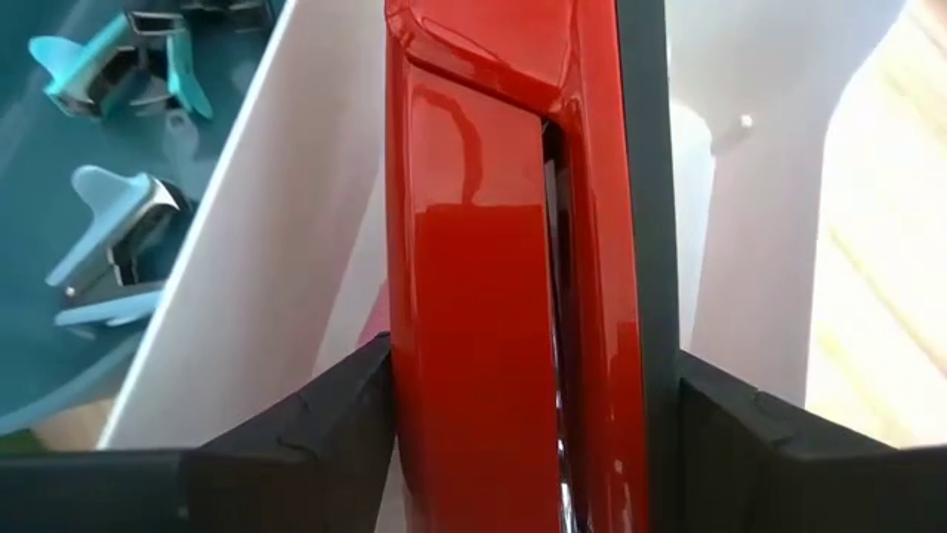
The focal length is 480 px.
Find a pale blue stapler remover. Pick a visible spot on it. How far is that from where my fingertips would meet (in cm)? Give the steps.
Where the fingertips would meet: pixel (515, 351), depth ~ 10.9 cm
Pale blue stapler remover: pixel (136, 202), depth ~ 14.8 cm
Ahead = object depth - fingertip depth = 14.8 - 10.9 = 3.9 cm
Right of the fingertips ~ -11.4 cm
Down from the fingertips ~ -4.0 cm
Total distance = sqrt(ahead**2 + right**2 + down**2) = sqrt(3.9**2 + (-11.4)**2 + (-4.0)**2) = 12.7 cm
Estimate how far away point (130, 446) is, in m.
0.085
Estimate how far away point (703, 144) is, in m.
0.159
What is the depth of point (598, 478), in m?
0.075
